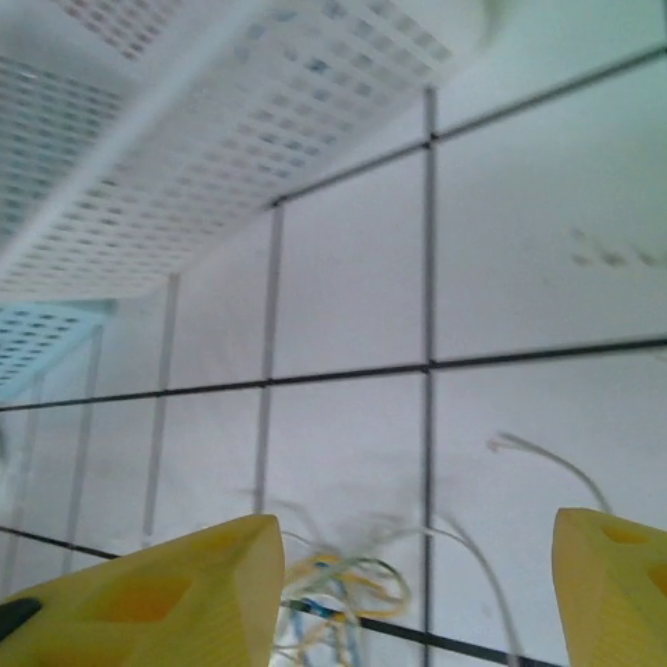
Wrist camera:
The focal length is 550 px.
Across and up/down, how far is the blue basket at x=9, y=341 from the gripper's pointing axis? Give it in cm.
Left by 28.4 cm, then down by 10.2 cm.
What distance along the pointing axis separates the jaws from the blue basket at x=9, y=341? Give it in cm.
27.7 cm.
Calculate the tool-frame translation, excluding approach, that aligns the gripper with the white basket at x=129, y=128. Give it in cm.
Left by 9.5 cm, then up by 5.4 cm.
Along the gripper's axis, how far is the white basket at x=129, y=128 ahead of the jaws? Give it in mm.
129 mm.
